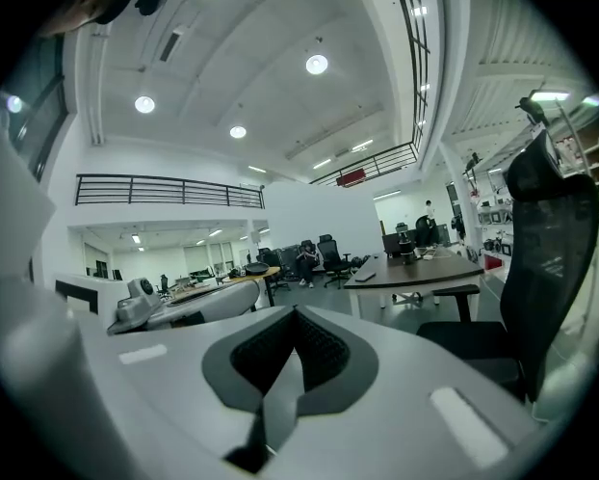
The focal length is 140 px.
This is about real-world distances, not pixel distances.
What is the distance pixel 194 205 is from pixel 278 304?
142.94 inches

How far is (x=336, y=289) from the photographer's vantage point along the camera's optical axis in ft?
9.457

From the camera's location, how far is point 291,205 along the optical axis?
491.4cm

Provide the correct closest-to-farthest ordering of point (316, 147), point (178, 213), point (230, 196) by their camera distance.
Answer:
point (178, 213) < point (230, 196) < point (316, 147)

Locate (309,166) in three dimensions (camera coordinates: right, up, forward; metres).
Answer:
(0.667, 4.761, 8.771)

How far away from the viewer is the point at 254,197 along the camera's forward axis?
591.3 centimetres

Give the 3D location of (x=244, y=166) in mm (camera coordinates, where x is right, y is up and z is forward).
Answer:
(-2717, 3618, 6410)

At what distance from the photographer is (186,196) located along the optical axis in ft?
11.810

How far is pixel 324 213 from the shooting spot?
14.105 ft

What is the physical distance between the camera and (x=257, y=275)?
2.015m

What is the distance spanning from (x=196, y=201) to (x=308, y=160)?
671.4cm

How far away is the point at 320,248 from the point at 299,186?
2402 millimetres

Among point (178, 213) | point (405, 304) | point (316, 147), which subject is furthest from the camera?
point (316, 147)

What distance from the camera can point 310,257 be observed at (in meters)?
4.011

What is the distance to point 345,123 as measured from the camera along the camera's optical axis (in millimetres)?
5339

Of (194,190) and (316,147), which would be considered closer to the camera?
(194,190)

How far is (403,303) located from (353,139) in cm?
796.6

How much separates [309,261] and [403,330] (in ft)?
9.347

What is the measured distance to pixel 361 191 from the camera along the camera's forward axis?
372.1 cm

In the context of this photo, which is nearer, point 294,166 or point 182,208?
point 182,208

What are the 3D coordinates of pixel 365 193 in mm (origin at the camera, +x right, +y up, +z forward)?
(1802, 1265, 3672)

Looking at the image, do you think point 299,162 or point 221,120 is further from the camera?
point 299,162

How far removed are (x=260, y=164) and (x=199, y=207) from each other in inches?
157.40
